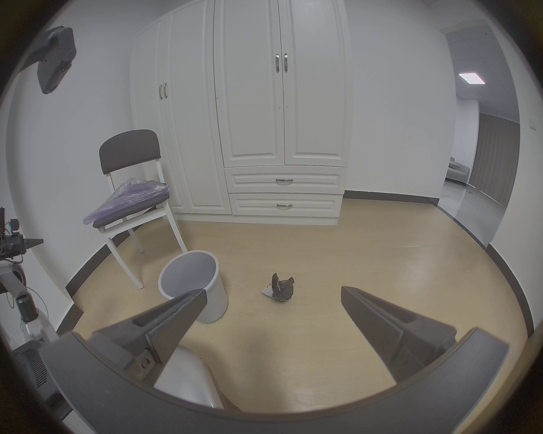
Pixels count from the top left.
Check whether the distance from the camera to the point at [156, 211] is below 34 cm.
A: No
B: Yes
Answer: A
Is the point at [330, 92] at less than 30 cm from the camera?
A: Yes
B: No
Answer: B
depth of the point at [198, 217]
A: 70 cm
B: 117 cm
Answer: B
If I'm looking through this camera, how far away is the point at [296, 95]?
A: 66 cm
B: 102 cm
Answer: A
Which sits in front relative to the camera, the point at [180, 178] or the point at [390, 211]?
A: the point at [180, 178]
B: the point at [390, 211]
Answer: A
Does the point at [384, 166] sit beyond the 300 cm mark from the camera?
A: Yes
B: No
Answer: B
